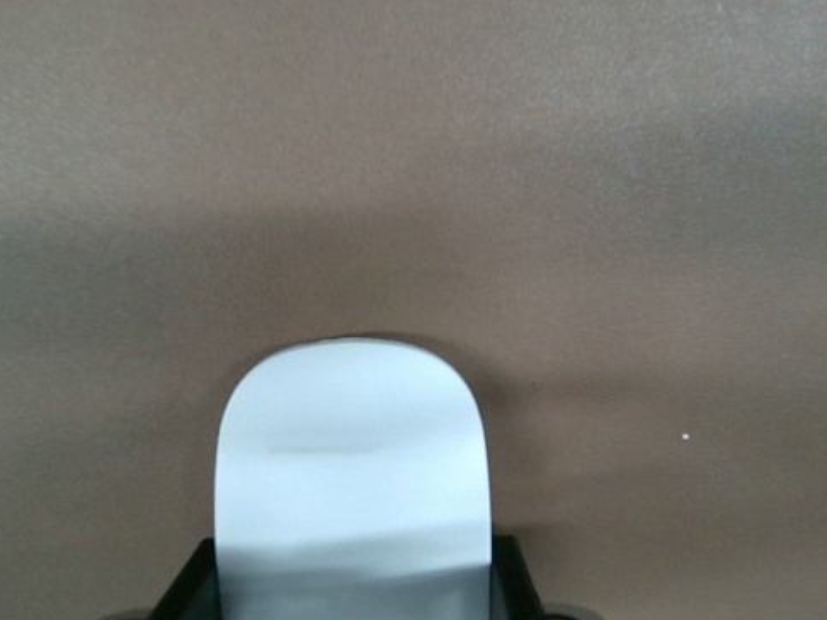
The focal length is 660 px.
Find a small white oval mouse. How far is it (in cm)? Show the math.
Pixel: (353, 496)
Opposite edges: (215, 528), (489, 528)
Size in the image = 489 - 215 = 274 px
Physical size ≈ 5.9 cm
Distance = focal length · physical size / size in the image = 660 · 5.9 / 274 = 14.2 cm
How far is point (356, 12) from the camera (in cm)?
13.0
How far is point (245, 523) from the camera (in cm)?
14.0
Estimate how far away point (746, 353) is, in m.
0.147
